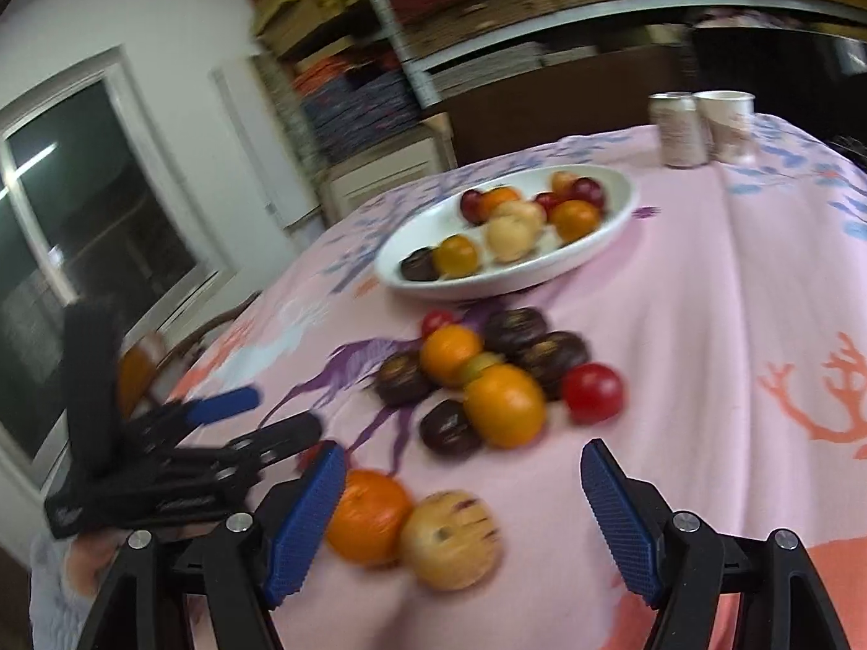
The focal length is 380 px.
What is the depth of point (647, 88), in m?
0.850
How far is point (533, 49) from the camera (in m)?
0.958
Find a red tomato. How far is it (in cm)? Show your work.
Position in the image: (591, 386)
Edges: (581, 364), (605, 419)
Size in the image = sqrt((605 - 581)**2 + (419 - 364)**2) = 60 px
Real size ~ 2.8 cm
Depth = focal length * real size / size in the image = 380 * 2.8 / 60 = 17.7 cm
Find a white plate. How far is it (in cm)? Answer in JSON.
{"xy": [440, 221], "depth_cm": 43.3}
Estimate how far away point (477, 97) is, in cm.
108.8
